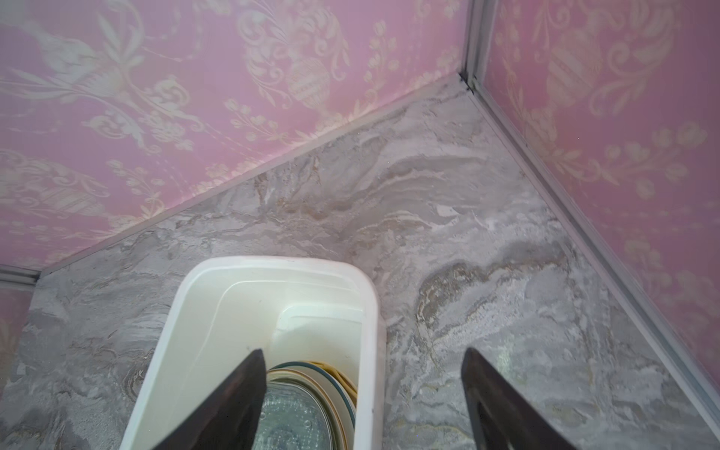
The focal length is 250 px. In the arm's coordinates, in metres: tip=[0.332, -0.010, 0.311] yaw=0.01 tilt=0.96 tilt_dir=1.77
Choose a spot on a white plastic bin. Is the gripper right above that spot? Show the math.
White plastic bin: at (298, 308)
Where the gripper would land: (416, 360)
Offset right in the image ≈ -0.189 m
Offset up in the image ≈ 0.072 m
Image right, in the arm's axes = (cos(yaw), sin(yaw)) = (cos(0.01), sin(0.01)) = (1.000, 0.010)
Image up, in the arm's axes = (-sin(yaw), cos(yaw)) = (-0.010, 1.000)
Move = offset right × image right + offset up × image up = -0.189 × (1.000, 0.010) + 0.072 × (-0.010, 1.000) = (-0.190, 0.070) m
New position = tip + move = (0.332, -0.010) + (-0.190, 0.070) = (0.142, 0.060) m
Distance to move = √((-0.190)² + 0.070²) = 0.202 m
Lined up (within 0.02 m)? 0.202 ≥ 0.02, so no
